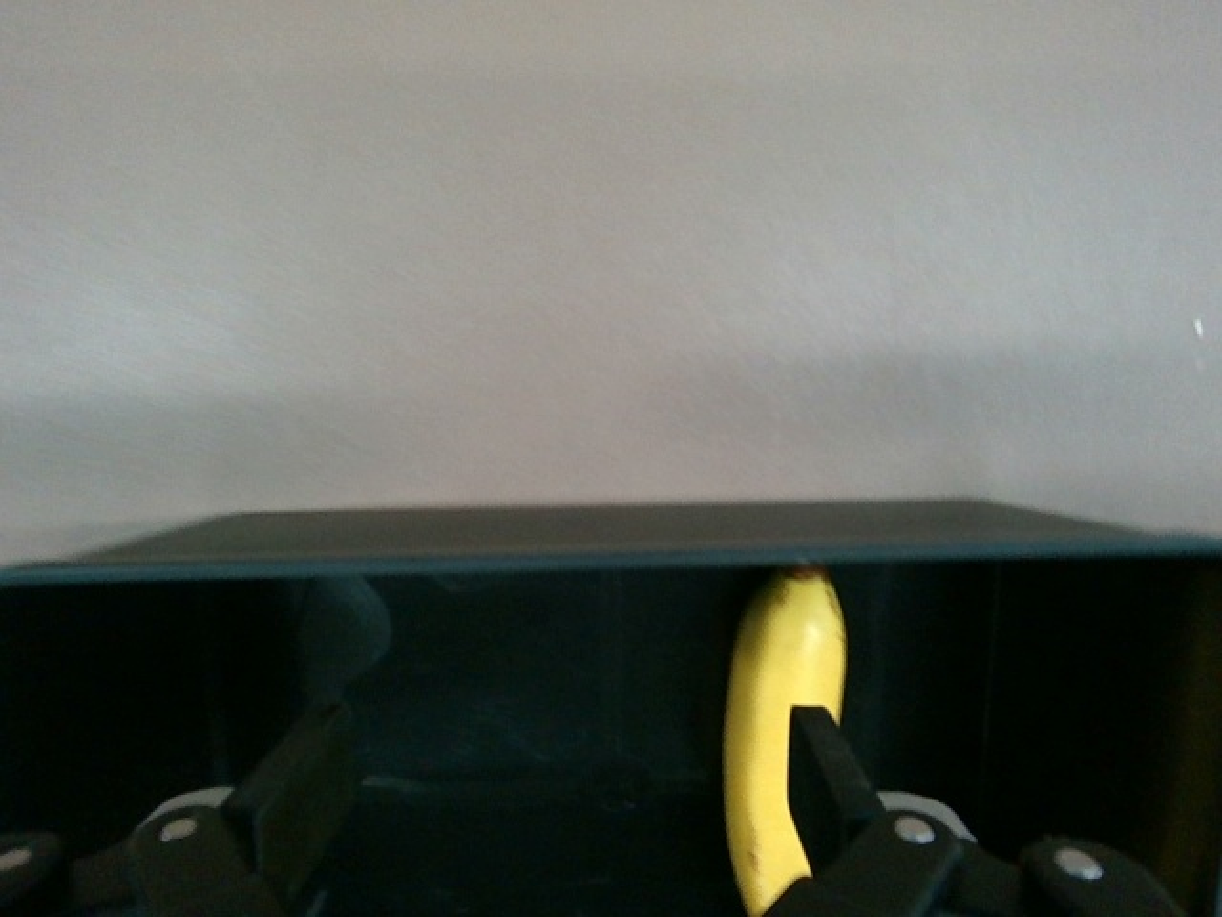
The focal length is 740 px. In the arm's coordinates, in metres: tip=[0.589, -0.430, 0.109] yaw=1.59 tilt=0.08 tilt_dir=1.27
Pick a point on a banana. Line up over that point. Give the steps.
Banana: at (787, 667)
Where the gripper would land: (565, 597)
Error right in the picture ~ 0.074 m
Error up in the picture ~ -0.016 m
Picture right, in the arm's axes = (cos(yaw), sin(yaw)) = (cos(1.59), sin(1.59)) = (-0.019, 1.000)
Picture up, in the arm's axes = (-sin(yaw), cos(yaw)) = (-1.000, -0.019)
Move = error right * picture right + error up * picture up = 0.074 * (-0.019, 1.000) + (-0.016) * (-1.000, -0.019) = (0.015, 0.074) m
New position = tip + move = (0.589, -0.430) + (0.015, 0.074) = (0.604, -0.356) m
Distance to move = sqrt(0.015**2 + 0.074**2) = 0.076 m
Already lined up (within 0.02 m)? 0.076 >= 0.02, so no
